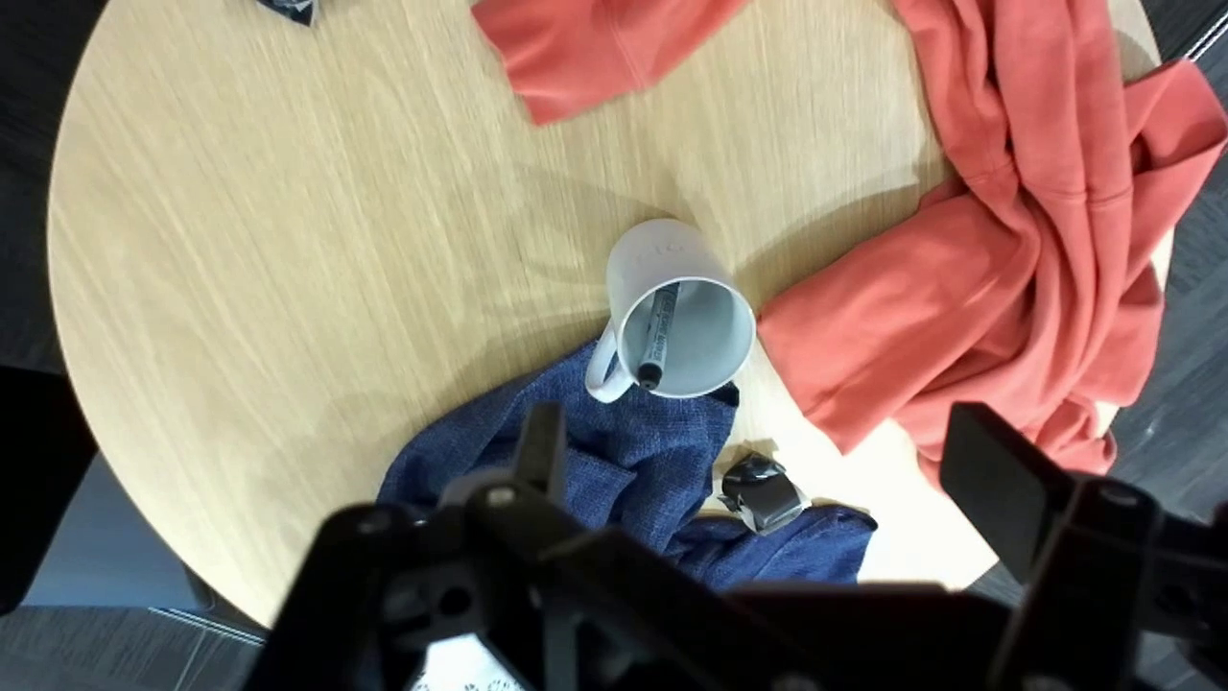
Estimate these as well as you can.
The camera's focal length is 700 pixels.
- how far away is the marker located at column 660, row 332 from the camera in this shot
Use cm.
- Roughly 46.7 cm.
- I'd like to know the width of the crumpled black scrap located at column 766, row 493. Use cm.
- 5.9 cm
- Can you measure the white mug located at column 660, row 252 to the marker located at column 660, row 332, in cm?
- It's about 5.2 cm.
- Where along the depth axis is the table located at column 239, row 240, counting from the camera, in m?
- Somewhere near 0.508 m.
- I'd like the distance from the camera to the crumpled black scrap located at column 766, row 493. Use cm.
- Looks like 61.9 cm.
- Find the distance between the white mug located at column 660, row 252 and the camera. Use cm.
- Roughly 46.0 cm from the viewpoint.
